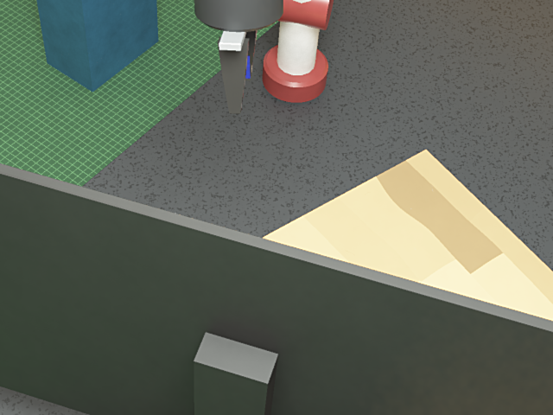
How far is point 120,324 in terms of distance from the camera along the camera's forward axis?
0.748 metres

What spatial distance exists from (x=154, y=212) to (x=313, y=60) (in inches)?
25.32

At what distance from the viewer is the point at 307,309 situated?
0.656 meters

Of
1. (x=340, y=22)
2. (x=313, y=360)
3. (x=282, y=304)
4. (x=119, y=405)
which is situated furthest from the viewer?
(x=340, y=22)

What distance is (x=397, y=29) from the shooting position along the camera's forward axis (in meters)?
1.354

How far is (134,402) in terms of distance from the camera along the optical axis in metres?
0.845

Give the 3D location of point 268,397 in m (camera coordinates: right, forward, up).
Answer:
(-0.006, 0.724, -0.139)

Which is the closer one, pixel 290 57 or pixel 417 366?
pixel 417 366

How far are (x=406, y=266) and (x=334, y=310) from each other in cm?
47.3

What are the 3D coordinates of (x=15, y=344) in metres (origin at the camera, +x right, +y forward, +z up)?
(-0.218, 0.829, -0.115)

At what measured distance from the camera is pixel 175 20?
100.60 inches

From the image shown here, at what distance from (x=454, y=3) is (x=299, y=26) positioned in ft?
1.061

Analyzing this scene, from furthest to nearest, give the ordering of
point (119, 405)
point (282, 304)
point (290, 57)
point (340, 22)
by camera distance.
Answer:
point (340, 22)
point (290, 57)
point (119, 405)
point (282, 304)

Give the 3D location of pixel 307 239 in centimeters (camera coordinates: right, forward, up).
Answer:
(3.5, 112.3, -3.6)

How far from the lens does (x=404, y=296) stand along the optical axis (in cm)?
61.2

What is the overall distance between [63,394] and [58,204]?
286 mm

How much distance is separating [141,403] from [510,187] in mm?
561

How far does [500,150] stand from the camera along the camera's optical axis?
122.7cm

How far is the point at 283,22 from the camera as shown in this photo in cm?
118.4

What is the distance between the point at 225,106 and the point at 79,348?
0.515 metres

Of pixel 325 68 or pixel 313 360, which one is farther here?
pixel 325 68

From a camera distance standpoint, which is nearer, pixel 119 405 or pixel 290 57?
pixel 119 405

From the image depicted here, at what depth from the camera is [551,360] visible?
2.022 ft
